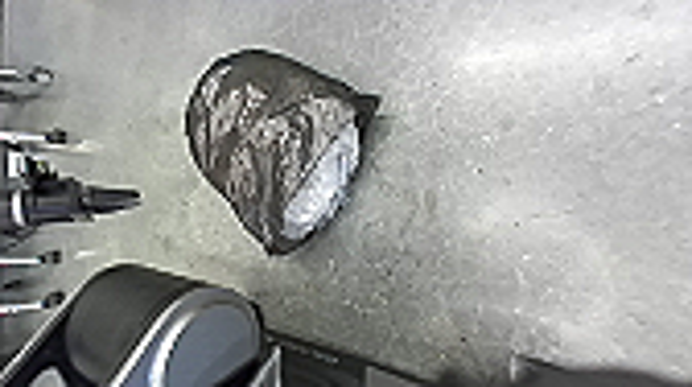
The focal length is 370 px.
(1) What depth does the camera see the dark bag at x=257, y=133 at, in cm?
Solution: 60.8
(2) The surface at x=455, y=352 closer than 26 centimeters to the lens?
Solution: nope
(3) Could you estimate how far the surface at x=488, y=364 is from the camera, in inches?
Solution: 22.6
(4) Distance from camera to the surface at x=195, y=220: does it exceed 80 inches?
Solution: nope
